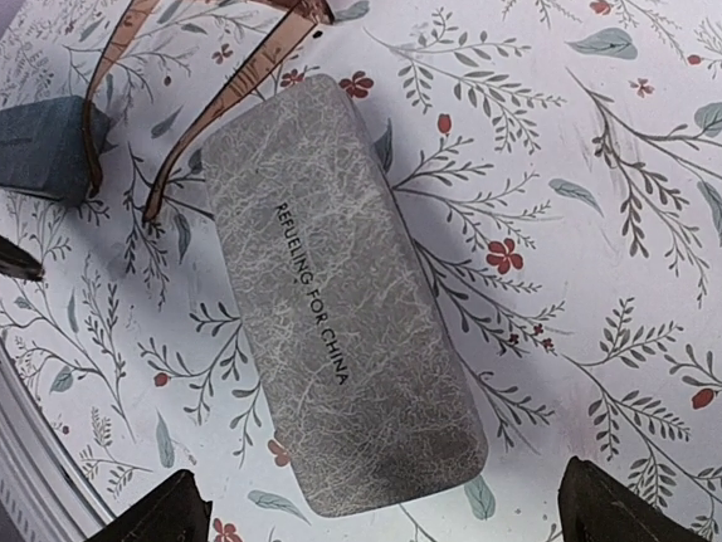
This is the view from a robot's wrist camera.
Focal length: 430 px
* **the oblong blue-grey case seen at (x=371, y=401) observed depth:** 13.2 cm
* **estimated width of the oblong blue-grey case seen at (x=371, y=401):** 6.5 cm
